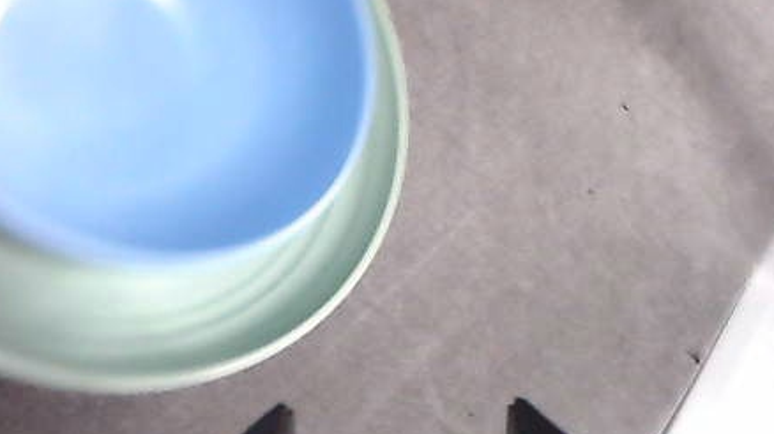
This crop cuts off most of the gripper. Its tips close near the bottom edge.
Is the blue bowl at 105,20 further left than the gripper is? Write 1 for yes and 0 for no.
1
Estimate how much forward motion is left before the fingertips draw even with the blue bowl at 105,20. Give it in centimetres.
16.0 centimetres
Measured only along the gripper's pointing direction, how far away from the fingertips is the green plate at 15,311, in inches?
3.3 inches
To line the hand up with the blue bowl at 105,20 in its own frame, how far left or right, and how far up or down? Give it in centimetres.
left by 9.6 centimetres; up by 4.5 centimetres
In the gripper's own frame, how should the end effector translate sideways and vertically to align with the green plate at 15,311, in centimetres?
left by 10.2 centimetres; down by 2.1 centimetres
